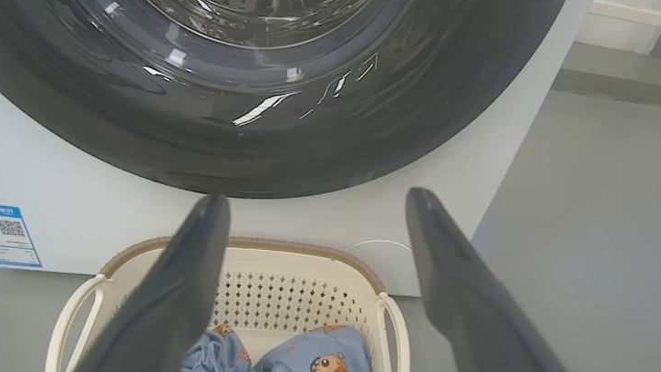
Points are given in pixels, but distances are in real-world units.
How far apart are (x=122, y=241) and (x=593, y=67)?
1293 millimetres

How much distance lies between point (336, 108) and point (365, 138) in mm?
35

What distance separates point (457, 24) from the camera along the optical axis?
329 millimetres

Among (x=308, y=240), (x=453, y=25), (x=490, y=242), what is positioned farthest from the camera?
(x=490, y=242)

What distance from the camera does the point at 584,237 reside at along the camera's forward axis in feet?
2.626

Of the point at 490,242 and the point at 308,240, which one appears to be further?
the point at 490,242

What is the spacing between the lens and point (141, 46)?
0.370 meters

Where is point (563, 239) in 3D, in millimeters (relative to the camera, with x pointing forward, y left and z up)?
(786, -403, -92)

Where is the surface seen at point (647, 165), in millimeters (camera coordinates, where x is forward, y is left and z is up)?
(1022, -732, 45)

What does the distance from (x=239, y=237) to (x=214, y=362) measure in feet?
0.445

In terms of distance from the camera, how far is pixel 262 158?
1.315 ft

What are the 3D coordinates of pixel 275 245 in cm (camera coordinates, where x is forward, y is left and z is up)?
(50.7, 6.0, -6.6)

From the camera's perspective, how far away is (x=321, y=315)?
1.800ft

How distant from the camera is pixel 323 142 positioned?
391 millimetres

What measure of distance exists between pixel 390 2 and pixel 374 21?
0.022m

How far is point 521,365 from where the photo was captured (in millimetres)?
68

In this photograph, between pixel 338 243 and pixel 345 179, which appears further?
pixel 338 243

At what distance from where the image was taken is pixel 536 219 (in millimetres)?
816

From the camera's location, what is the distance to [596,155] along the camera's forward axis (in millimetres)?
1015

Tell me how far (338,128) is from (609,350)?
0.525m

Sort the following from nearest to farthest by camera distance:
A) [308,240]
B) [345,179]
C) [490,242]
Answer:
[345,179], [308,240], [490,242]

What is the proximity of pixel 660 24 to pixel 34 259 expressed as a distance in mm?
1547

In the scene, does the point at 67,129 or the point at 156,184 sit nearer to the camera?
the point at 67,129
